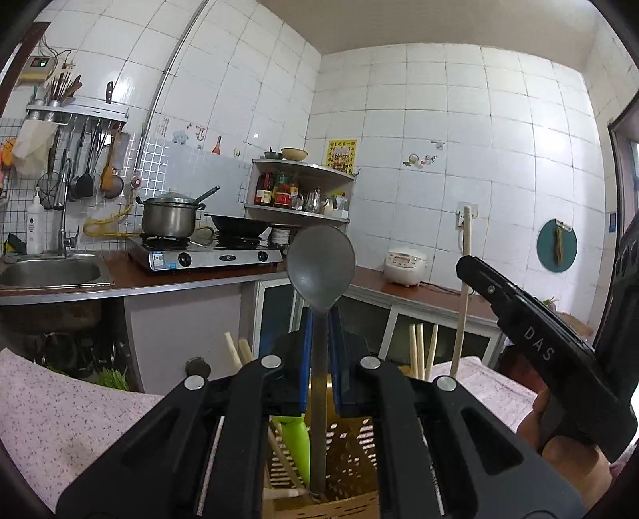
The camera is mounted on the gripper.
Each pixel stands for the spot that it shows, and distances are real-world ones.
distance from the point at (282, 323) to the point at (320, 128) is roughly 1.6 metres
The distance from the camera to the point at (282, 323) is 1.3 metres.
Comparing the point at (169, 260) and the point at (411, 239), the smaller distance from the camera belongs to the point at (169, 260).
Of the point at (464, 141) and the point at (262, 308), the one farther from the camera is the point at (464, 141).
